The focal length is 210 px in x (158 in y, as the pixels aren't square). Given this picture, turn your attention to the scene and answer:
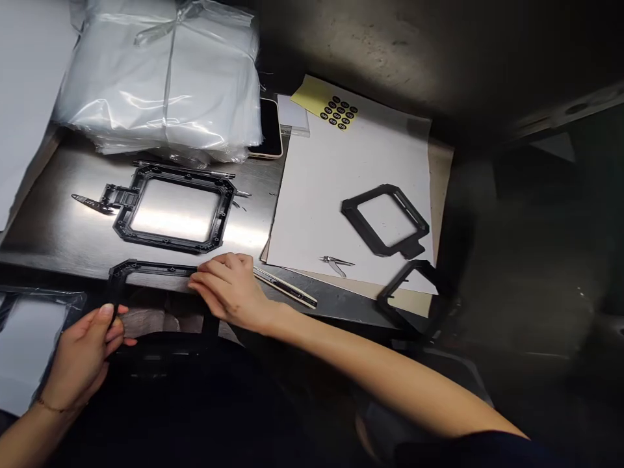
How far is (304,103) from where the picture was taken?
0.417 metres

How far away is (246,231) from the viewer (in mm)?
297

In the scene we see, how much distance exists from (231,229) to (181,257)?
3.54 inches

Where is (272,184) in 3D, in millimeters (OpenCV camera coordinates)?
(-56, -105, 341)

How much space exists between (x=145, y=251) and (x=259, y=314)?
164 millimetres

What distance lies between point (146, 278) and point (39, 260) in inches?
5.06

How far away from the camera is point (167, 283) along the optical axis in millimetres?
216

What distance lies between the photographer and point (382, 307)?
0.422 m

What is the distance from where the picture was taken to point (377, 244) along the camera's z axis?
0.431 m

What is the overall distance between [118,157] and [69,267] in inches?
8.02

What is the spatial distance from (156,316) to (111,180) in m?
0.422

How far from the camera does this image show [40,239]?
0.131m

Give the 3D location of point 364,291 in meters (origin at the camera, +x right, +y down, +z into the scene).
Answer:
(0.073, 0.120, 0.407)

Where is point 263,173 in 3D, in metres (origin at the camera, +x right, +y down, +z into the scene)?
(-0.069, -0.131, 0.338)

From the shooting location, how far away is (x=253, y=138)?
0.271m

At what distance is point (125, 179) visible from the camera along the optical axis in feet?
0.637

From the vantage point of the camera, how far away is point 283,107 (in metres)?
0.387

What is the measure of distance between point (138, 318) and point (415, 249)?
60.2 cm
